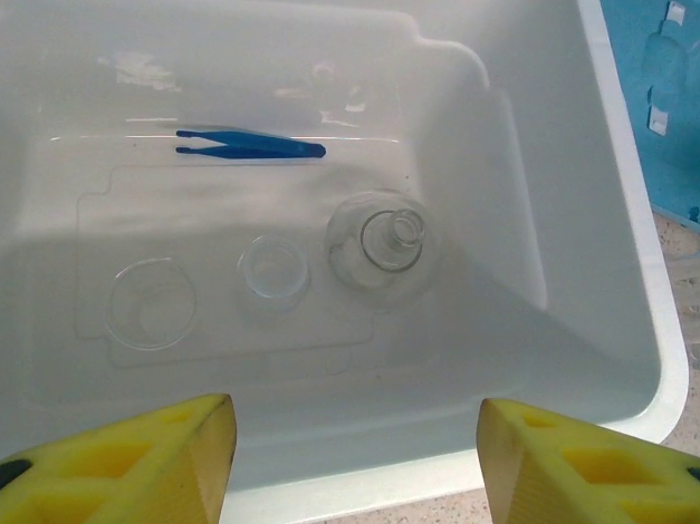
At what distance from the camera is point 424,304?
32.6 centimetres

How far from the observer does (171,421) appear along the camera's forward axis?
0.077 m

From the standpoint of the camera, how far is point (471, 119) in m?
0.273

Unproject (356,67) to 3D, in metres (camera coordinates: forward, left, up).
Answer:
(0.273, -0.004, 0.123)

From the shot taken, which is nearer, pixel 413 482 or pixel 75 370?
pixel 413 482

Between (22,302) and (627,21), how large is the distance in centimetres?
58.2

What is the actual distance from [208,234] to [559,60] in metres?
0.235

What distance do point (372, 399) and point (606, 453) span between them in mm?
248

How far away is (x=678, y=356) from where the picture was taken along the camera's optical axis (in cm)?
16.5

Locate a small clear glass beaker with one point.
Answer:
[272,268]

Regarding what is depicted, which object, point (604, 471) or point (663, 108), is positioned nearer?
point (604, 471)

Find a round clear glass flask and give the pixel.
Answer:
[382,243]

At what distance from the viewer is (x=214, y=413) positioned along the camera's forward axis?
0.081m

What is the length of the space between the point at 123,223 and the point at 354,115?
0.596 feet

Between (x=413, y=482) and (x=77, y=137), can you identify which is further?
(x=77, y=137)

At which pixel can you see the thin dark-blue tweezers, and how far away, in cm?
(250, 145), 31.5 cm

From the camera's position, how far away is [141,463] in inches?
2.54

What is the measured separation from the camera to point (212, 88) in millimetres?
276

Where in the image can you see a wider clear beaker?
(152, 303)

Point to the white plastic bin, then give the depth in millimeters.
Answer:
(651, 330), 168 millimeters

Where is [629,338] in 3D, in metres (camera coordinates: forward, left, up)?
(0.176, -0.114, -0.031)

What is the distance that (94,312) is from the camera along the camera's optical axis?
10.97 inches
